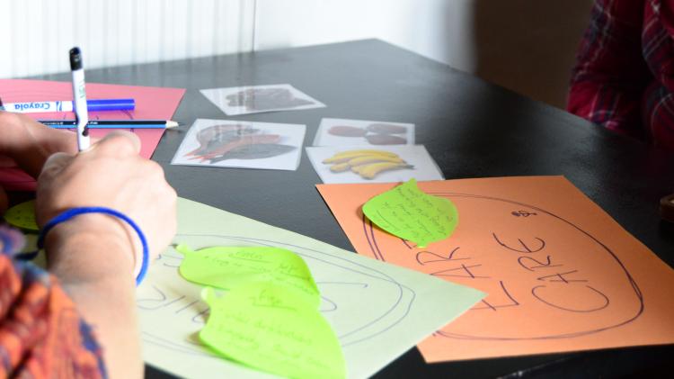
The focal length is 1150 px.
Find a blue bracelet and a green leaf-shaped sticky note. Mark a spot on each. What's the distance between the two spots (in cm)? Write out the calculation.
Blue bracelet: at (99, 211), depth ~ 77.8 cm
Green leaf-shaped sticky note: at (249, 268), depth ~ 83.1 cm
Difference across the image ~ 10.7 cm
Depth difference = 83.1 - 77.8 = 5.3 cm
Straight-line distance = sqrt(difference across the image**2 + depth difference**2) = sqrt(10.7**2 + 5.3**2) = 11.9 cm
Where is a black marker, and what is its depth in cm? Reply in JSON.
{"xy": [79, 98], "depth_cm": 84.9}
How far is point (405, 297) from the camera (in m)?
0.815
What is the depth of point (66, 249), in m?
0.746
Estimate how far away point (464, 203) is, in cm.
98.5
